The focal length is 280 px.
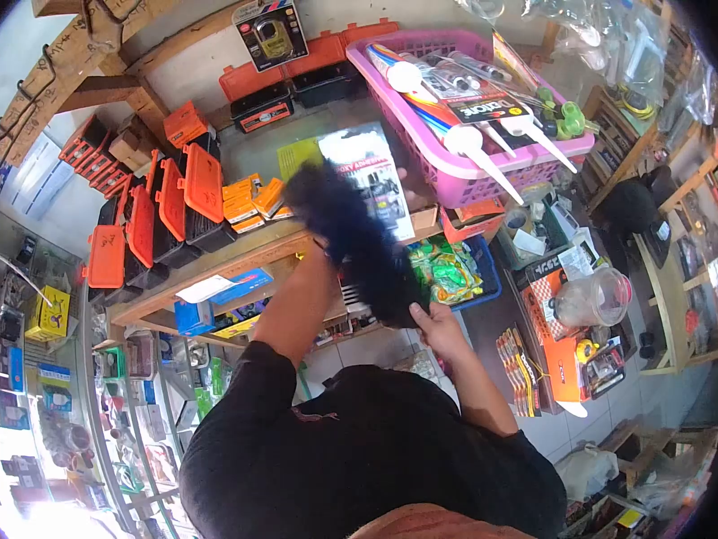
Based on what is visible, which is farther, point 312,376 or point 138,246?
point 312,376

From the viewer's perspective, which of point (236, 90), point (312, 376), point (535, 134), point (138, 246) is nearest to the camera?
point (535, 134)

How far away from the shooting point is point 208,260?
1.454 feet

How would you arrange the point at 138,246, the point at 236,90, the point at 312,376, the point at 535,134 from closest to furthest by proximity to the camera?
1. the point at 535,134
2. the point at 138,246
3. the point at 236,90
4. the point at 312,376

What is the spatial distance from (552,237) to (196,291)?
3.386 ft

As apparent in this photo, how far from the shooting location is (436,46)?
1.480 ft

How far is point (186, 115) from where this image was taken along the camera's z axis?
461mm

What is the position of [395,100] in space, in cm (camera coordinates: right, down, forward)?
(5.5, -23.9, 33.6)

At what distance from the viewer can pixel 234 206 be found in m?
0.386

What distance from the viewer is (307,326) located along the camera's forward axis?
1.265ft

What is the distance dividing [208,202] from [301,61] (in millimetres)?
404

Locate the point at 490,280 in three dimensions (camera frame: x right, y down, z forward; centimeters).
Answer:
(42.9, 3.2, 82.3)

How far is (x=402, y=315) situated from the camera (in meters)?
0.408

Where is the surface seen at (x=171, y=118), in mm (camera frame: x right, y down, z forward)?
(-426, -355, 456)

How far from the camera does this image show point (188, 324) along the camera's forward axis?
62.9 centimetres

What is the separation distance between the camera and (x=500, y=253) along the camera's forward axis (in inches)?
31.62

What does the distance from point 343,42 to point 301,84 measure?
146 mm

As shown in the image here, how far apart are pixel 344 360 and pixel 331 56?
144.2cm

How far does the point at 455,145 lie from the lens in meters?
0.289

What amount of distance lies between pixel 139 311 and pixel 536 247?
1.050 m

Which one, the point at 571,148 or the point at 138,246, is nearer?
the point at 571,148

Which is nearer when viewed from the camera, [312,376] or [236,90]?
[236,90]

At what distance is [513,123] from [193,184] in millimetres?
450
